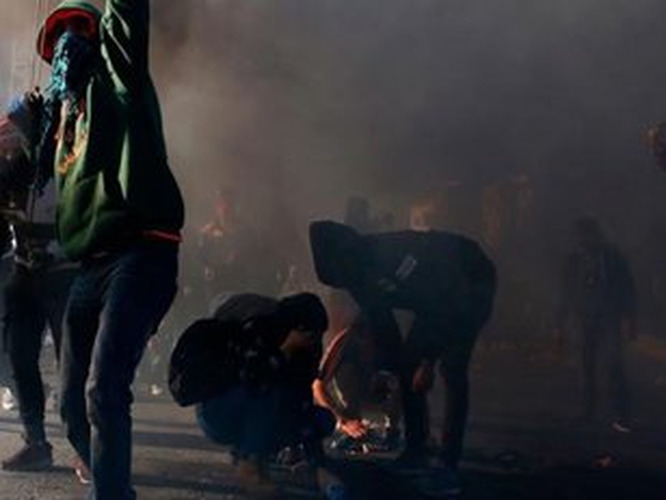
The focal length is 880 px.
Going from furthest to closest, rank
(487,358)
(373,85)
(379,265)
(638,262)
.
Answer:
(373,85), (638,262), (487,358), (379,265)

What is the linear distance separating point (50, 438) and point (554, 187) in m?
11.6

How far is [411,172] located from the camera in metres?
16.3

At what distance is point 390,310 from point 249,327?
86 centimetres

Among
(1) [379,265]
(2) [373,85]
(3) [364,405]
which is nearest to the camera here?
(1) [379,265]

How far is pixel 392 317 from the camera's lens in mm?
4382

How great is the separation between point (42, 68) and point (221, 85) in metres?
10.4

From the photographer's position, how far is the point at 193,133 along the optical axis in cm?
1432

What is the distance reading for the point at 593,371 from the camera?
6912 millimetres

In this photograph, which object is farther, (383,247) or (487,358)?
(487,358)

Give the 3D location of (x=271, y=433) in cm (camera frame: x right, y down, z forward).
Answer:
(-27, 80, 385)

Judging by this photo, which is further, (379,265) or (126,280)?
(379,265)

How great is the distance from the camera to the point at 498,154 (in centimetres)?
1588

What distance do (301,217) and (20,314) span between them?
1168 cm

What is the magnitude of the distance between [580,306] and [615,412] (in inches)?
32.4

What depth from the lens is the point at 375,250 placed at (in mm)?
4351

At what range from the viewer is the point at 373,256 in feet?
14.2

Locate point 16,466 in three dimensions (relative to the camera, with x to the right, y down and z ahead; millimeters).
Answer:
(-1433, 982, 3882)

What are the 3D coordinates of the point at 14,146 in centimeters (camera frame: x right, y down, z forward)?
(-157, -51, 420)

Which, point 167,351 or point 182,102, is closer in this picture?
point 167,351

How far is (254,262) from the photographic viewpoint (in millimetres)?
8628

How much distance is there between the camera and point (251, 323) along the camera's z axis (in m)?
3.78

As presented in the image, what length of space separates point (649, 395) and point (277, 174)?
812cm
